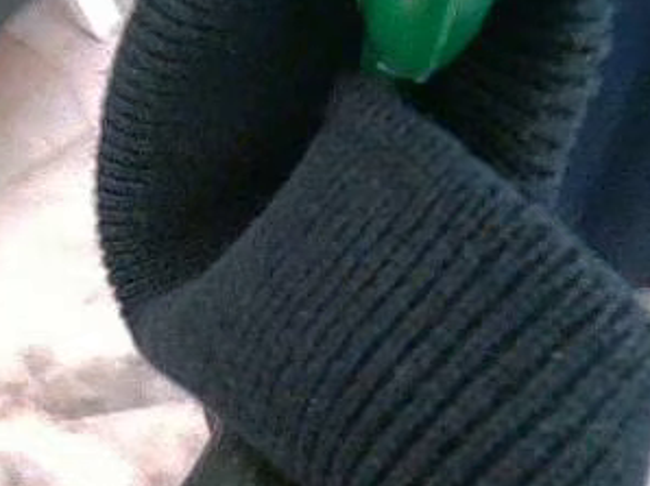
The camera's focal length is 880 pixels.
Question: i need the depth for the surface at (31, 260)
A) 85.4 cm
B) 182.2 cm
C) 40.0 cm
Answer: A

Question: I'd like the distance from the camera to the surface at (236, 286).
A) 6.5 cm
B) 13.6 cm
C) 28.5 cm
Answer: A

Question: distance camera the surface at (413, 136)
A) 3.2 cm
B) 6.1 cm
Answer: B

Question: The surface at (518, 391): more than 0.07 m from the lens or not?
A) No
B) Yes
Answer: A

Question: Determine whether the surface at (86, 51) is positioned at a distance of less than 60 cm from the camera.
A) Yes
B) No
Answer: B

